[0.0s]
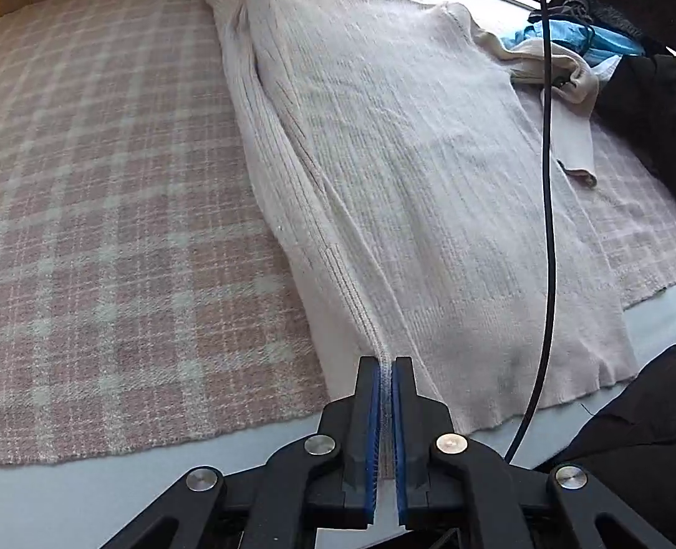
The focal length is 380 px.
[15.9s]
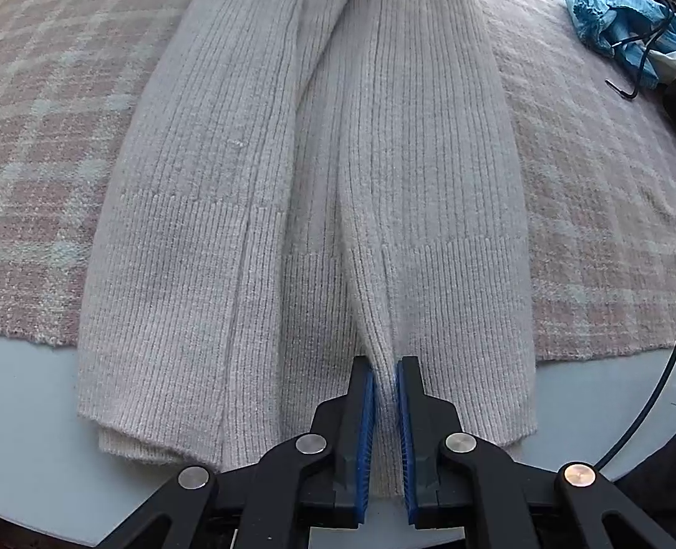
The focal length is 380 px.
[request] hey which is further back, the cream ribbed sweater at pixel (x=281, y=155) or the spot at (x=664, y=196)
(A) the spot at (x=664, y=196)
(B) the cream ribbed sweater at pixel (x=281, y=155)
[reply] (A)
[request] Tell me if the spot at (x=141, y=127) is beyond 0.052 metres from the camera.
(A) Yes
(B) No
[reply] (A)
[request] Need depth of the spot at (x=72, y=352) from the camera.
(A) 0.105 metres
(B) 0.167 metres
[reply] (A)
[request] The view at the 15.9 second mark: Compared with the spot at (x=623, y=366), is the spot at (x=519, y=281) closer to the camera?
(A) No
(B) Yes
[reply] (B)
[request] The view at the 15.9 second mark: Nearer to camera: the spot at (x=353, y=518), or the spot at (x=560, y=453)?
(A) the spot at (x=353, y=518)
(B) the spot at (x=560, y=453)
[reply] (A)
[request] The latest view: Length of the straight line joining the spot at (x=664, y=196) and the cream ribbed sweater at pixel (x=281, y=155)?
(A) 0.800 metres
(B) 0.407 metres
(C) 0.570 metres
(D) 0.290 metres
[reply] (D)
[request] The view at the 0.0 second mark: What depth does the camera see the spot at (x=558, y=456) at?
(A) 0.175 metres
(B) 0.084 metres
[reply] (A)
